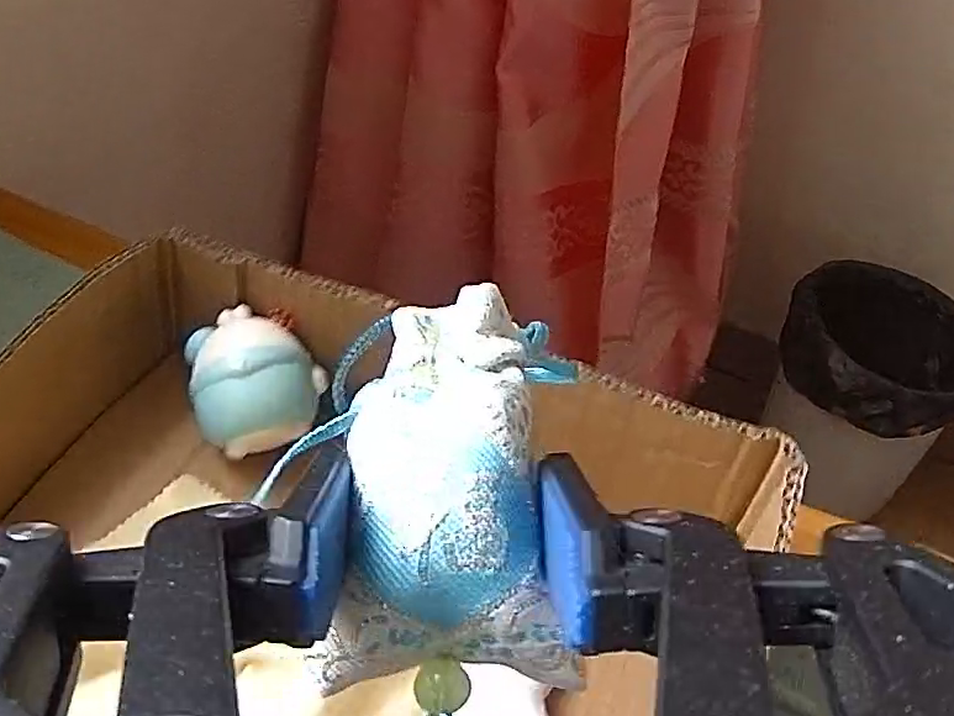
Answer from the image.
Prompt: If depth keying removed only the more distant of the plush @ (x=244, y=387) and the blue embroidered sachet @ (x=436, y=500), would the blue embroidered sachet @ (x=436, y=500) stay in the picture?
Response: Yes

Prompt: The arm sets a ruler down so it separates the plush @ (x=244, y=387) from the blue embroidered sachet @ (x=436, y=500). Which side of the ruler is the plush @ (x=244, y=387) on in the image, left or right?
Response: Left

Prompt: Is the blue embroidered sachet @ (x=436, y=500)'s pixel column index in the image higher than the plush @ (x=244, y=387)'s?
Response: Yes

